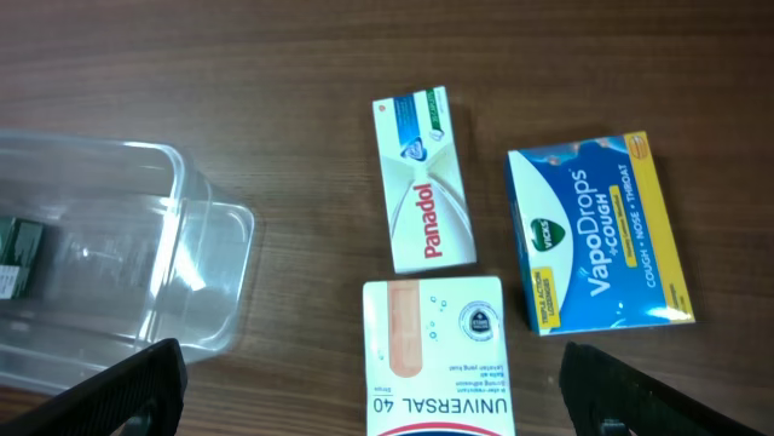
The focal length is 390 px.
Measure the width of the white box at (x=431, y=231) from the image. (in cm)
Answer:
5.1
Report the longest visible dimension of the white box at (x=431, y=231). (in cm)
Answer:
12.0
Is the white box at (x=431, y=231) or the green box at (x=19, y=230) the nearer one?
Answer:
white box
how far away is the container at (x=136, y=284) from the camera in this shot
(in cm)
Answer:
30.1
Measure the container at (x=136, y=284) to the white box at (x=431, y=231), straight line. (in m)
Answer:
0.231
